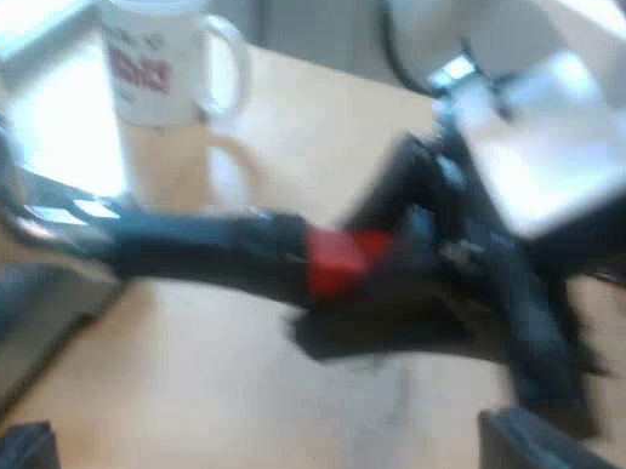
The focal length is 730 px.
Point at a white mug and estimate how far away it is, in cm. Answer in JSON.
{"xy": [155, 30], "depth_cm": 53.0}
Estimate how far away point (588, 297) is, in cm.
48.0
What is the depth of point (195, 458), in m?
0.38
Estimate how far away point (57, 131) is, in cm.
58.0
